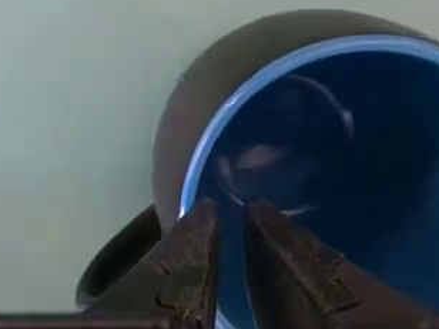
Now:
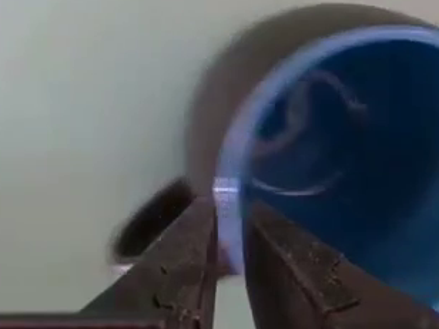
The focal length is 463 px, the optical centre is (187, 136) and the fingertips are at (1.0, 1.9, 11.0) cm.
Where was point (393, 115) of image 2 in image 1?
[382, 130]
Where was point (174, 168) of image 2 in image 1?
[149, 193]
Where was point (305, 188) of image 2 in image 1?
[290, 209]
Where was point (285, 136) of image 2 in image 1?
[270, 149]
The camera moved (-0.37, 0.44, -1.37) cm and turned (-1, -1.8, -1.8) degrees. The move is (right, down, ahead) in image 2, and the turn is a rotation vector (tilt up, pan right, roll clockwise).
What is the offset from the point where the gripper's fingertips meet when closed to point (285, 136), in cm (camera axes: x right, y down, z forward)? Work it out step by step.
Match in image 1: (270, 149)
Lens distortion: small
Corrected for the turn = (270, 149) rotated by (1, 1.8, 1.8) degrees = (285, 144)
Disparity in y = 144 - 136 = 8 px, too small to triangulate
Depth by eye ~ 20.6 cm
Right of the camera = (x - centre x) * depth / focal length = (285 - 187) * 20.6 / 463 = 4.4 cm
Down from the camera = (y - centre y) * depth / focal length = (136 - 136) * 20.6 / 463 = 0.0 cm
From the fingertips = (right, down, depth) - fingertips = (4.4, 0.0, 20.6) - (1.0, 1.9, 11.0) = (3.4, -1.9, 9.6) cm
Between the fingers? no
